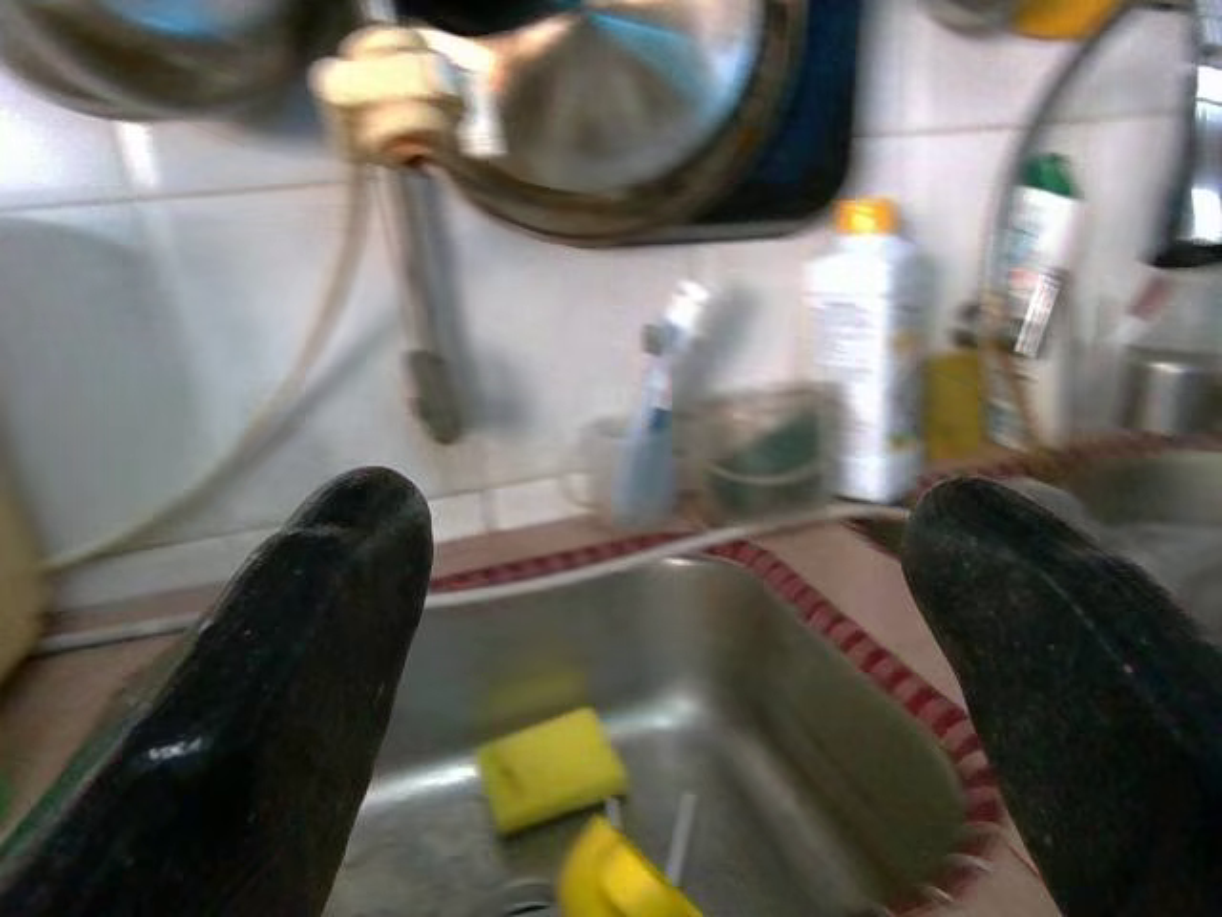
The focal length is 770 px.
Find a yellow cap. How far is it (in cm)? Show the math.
Pixel: (867, 214)
Opposite edges: (837, 216), (898, 216)
Size in pixels = 898 − 837 = 61 px
Physical size ≈ 4.4 cm
Distance from the camera = focal length × physical size ÷ size in pixels = 770 × 4.4 ÷ 61 = 55.5 cm
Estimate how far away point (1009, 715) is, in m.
0.081
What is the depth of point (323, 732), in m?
0.069
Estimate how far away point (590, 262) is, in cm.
58.3
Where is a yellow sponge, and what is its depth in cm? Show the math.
Pixel: (554, 768)
Opposite edges: (485, 791), (611, 749)
Size in pixels = √((611 − 485)² + (791 − 749)²) = 133 px
Physical size ≈ 9.2 cm
Distance from the camera = focal length × physical size ÷ size in pixels = 770 × 9.2 ÷ 133 = 53.3 cm
